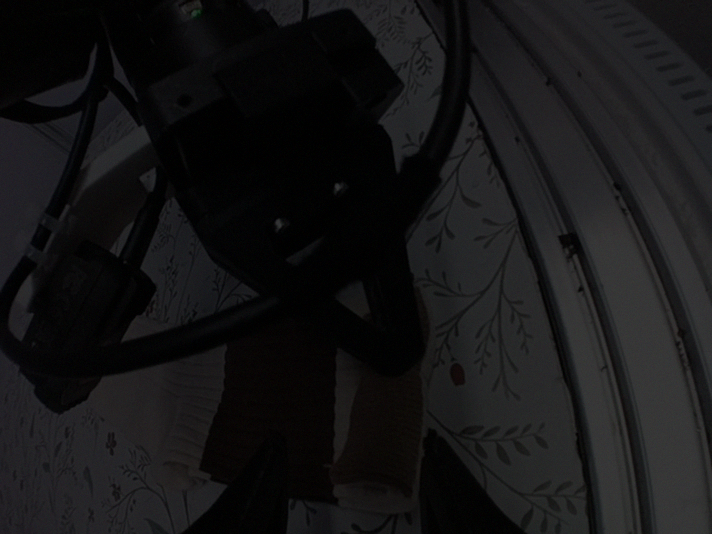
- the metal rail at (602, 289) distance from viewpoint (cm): 11.6
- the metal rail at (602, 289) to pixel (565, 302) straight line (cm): 1.5
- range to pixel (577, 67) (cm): 15.6
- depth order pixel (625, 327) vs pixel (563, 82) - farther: pixel (563, 82)
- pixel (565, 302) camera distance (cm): 12.2
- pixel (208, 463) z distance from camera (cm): 14.2
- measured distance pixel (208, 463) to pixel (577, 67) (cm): 26.2
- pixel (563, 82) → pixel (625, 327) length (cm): 12.5
